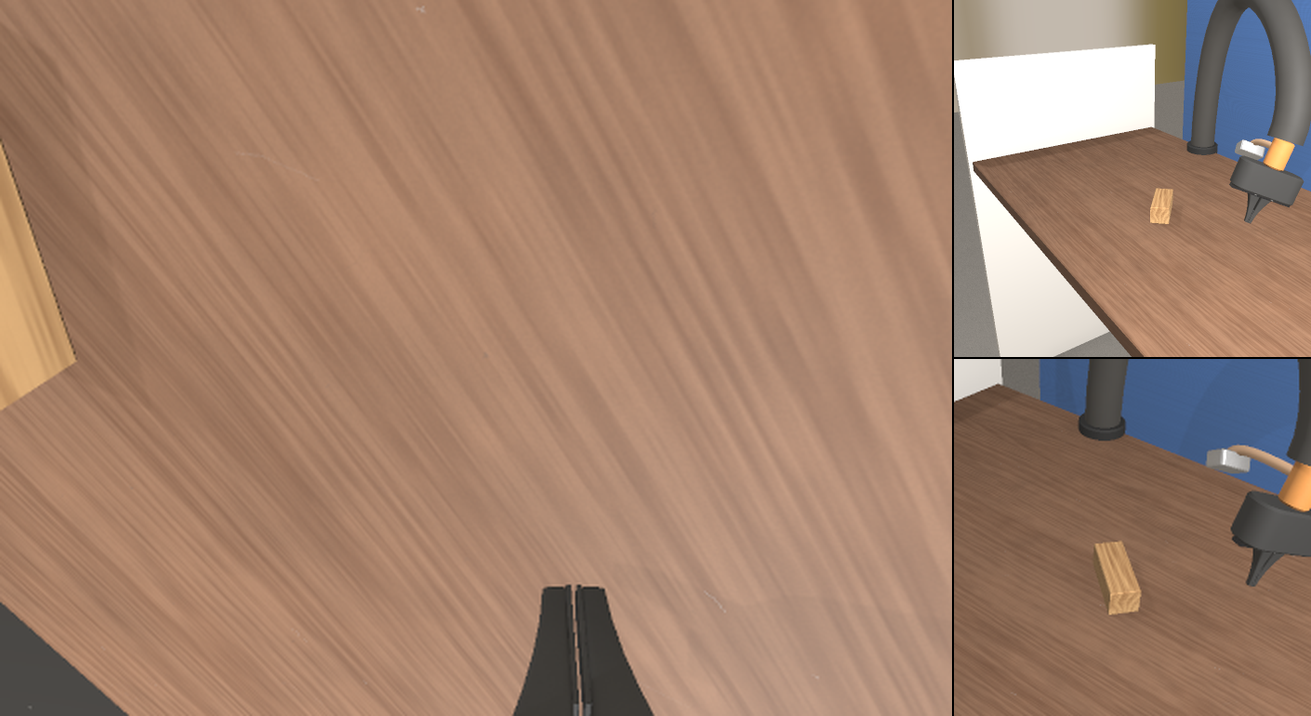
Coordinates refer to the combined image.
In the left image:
Query: What is the distance between the camera and the spot at (195,621) in mm? Tell me briefly.
Result: Roughly 283 mm from the viewpoint.
Query: Is the spot at (550,271) in front of the spot at (617,621), as seen from the camera?
Result: Yes
Query: Tell me the distance from the viewpoint to the spot at (220,356). (Unit: mm) Answer in a sentence.
Result: I'd say 178 mm.
Query: So which is further, the spot at (270,625) or the spot at (654,597)? Tell me briefly.
Result: Looks like the spot at (270,625).
